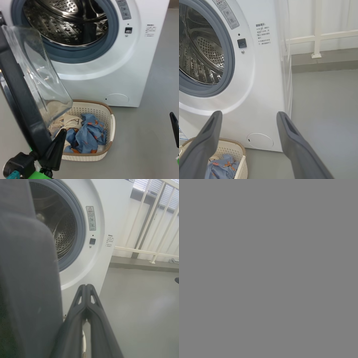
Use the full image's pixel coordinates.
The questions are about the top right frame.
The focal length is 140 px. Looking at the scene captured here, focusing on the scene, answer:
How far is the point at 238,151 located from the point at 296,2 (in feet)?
3.22

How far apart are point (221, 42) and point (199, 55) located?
17.47 inches

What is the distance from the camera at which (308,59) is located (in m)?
1.11

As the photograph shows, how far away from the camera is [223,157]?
52.8 centimetres

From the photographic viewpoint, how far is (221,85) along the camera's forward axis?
17.02 inches

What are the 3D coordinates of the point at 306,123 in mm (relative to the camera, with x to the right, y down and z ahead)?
(174, 164, 689)

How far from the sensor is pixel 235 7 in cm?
29.9

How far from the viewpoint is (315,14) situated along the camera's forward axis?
3.211ft

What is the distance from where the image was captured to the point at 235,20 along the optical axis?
319mm

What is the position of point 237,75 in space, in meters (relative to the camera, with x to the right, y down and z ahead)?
(-0.095, -0.042, 0.405)

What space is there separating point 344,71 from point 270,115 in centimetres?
81.7

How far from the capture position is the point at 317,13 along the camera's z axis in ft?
3.17

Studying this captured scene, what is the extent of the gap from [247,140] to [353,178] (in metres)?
0.37

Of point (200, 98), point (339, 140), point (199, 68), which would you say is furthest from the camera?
point (199, 68)

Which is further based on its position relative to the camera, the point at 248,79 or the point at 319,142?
the point at 319,142

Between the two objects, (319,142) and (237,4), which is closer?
(237,4)

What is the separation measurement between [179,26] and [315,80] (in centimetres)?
86.2

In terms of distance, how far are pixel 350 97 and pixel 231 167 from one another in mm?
709

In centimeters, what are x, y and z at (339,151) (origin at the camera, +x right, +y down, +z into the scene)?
(26.0, 23.3, 55.1)

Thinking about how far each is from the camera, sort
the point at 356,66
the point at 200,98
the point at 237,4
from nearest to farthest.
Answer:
the point at 237,4, the point at 200,98, the point at 356,66

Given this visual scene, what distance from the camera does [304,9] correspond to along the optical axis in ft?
3.22

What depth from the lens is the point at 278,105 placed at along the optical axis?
16.48 inches

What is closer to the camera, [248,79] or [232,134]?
[248,79]
